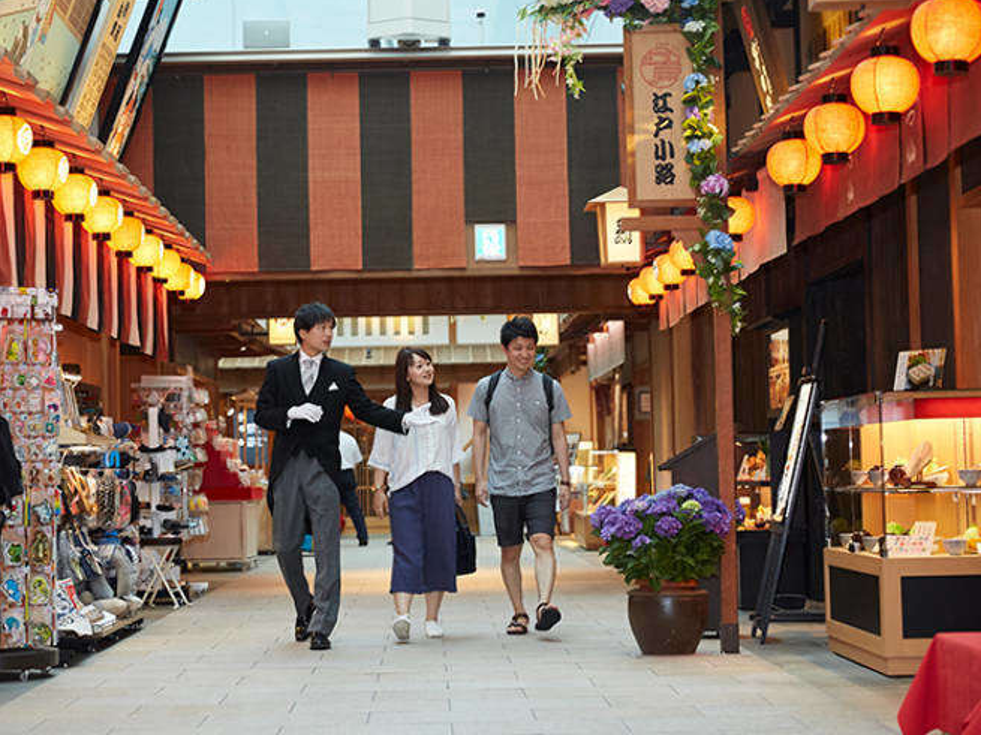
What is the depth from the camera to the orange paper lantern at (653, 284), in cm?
1537.5
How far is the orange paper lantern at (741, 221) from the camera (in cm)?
1175.8
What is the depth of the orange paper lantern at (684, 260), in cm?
1410.9
